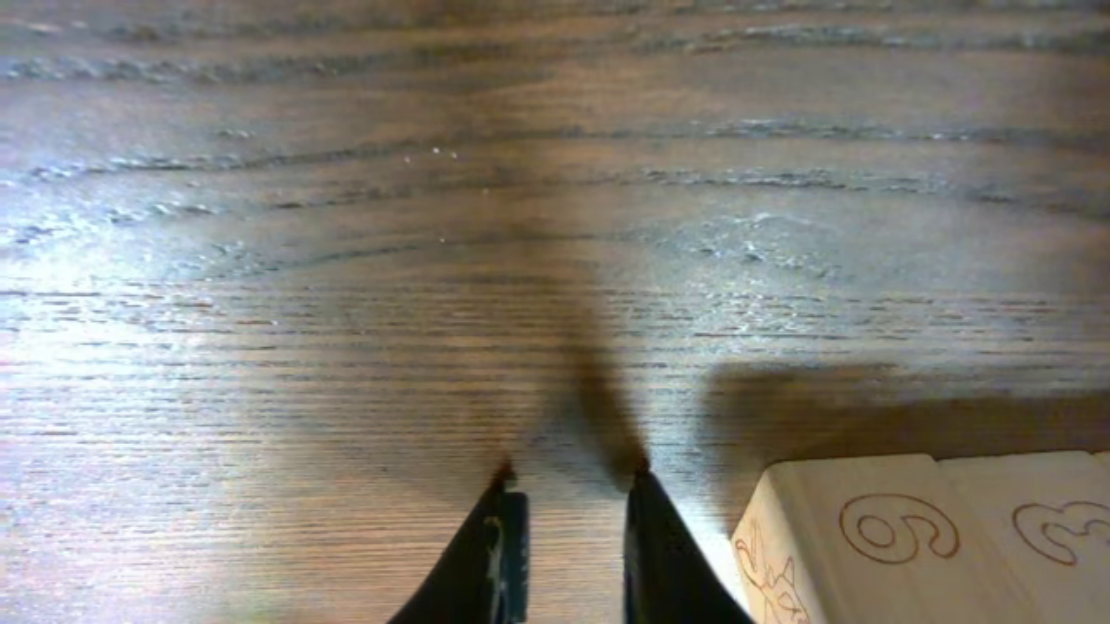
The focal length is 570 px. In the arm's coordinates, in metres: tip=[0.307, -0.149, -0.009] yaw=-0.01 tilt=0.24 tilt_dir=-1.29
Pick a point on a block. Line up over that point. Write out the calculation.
Block: at (861, 543)
Spot straight below the gripper: (549, 497)
Offset right in the picture ≈ 0.045 m
Offset up in the picture ≈ 0.008 m (as if seen from straight overhead; perspective puts the point's pixel below the landing spot)
Picture right, in the arm's axes = (cos(yaw), sin(yaw)) = (cos(-0.01), sin(-0.01)) = (1.000, -0.010)
Picture up, in the arm's axes = (-sin(yaw), cos(yaw)) = (0.010, 1.000)
Move = offset right × picture right + offset up × picture up = 0.045 × (1.000, -0.010) + 0.008 × (0.010, 1.000) = (0.045, 0.008) m
Target = tip + move = (0.307, -0.149) + (0.045, 0.008) = (0.352, -0.141) m
Distance to move = √(0.045² + 0.008²) = 0.046 m
Already lined up (within 0.02 m)? 0.046 ≥ 0.02, so no
